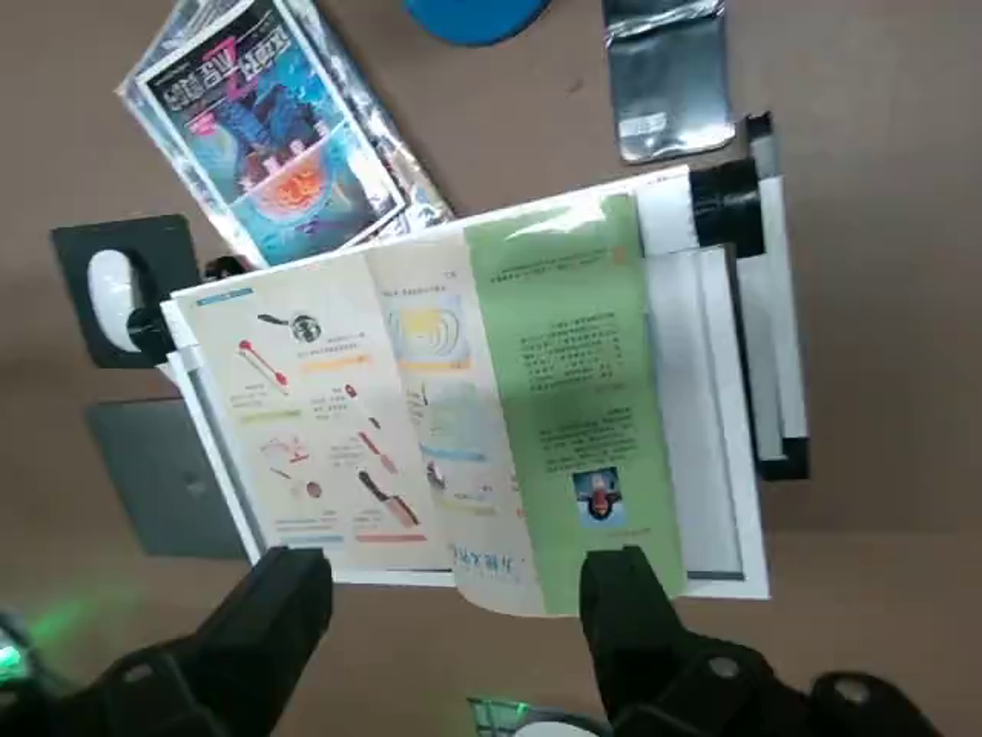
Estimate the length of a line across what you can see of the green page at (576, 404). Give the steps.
Real span ≈ 8.5 cm
Endpoints: (505, 418), (654, 390)
Span in pixels = √((654 - 505)² + (418 - 390)²) = 152 px
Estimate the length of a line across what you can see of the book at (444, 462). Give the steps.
Real span ≈ 23.9 cm
Endpoints: (402, 240), (471, 600)
Span in pixels = √((471 - 402)² + (600 - 240)²) = 367 px
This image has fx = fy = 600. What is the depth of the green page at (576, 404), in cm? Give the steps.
Distance from the camera = focal length · real span / span in pixels = 600 · 8.5 / 152 = 33.6 cm
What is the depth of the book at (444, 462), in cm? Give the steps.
Distance from the camera = focal length · real span / span in pixels = 600 · 23.9 / 367 = 39.1 cm
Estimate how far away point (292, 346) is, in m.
0.424
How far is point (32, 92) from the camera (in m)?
0.606
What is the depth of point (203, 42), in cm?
48.2
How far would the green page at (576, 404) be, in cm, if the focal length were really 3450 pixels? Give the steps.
Distance from the camera = focal length · real span / span in pixels = 3450 · 8.5 / 152 = 192.9 cm
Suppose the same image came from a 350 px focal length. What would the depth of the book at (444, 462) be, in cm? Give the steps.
Distance from the camera = focal length · real span / span in pixels = 350 · 23.9 / 367 = 22.8 cm
